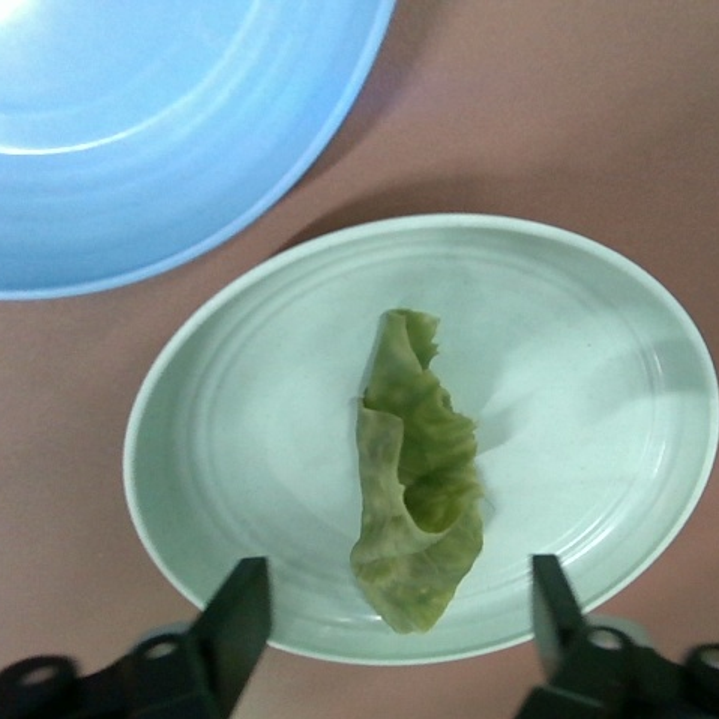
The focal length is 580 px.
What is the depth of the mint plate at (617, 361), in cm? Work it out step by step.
Actual size ≈ 18.3 cm
Opposite edges: (131, 512), (712, 367)
Size in pixels = sqrt((712 - 131)^2 + (512 - 367)^2) = 599 px
Depth = focal length * actual size / size in pixels = 580 * 18.3 / 599 = 17.7 cm
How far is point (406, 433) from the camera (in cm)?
18.8
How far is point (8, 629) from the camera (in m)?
0.241
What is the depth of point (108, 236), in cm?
14.1
